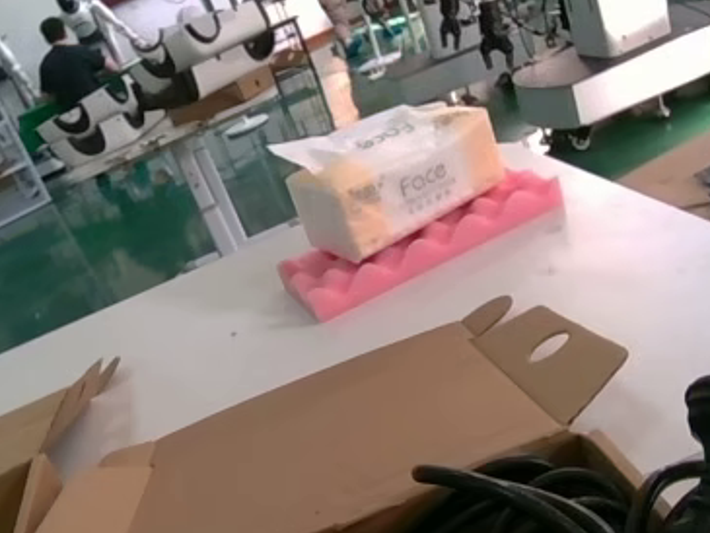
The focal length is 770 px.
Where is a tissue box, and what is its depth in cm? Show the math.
Pixel: (384, 176)
Edges: (298, 209), (497, 147)
Apparent span = √((497 - 298)² + (209 - 147)²) = 208 px
Physical span ≈ 17.2 cm
Depth = focal length · physical span / apparent span = 770 · 17.2 / 208 = 63.7 cm
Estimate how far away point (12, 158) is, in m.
5.572
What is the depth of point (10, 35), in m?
5.857
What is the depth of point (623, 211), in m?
0.581
